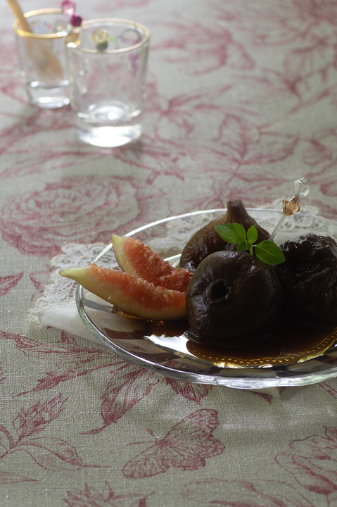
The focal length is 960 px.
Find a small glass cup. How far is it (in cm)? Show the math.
Position in the image: (107, 80)
Edges: (107, 18), (107, 146)
Apparent size = 146 - 18 = 128 px
Actual size: about 8.1 cm
Depth = focal length * actual size / apparent size = 960 * 8.1 / 128 = 60.8 cm
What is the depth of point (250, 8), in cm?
78.2
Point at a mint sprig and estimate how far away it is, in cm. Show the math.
Position in the image: (250, 243)
Edges: (216, 225), (284, 260)
Apparent size = sqrt((284 - 216)^2 + (260 - 225)^2) = 76 px
Actual size: about 3.3 cm
Depth = focal length * actual size / apparent size = 960 * 3.3 / 76 = 41.7 cm
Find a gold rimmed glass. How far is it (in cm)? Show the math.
Position in the image: (43, 57)
Edges: (39, 9), (48, 108)
Apparent size = sqrt((48 - 39)^2 + (108 - 9)^2) = 99 px
Actual size: about 6.6 cm
Depth = focal length * actual size / apparent size = 960 * 6.6 / 99 = 64.0 cm
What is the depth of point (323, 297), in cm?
41.1
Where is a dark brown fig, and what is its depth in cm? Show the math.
Position in the image: (232, 299)
Edges: (196, 339), (264, 263)
Apparent size = sqrt((264 - 196)^2 + (339 - 263)^2) = 102 px
Actual size: about 4.3 cm
Depth = focal length * actual size / apparent size = 960 * 4.3 / 102 = 40.5 cm
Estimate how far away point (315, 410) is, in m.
0.41
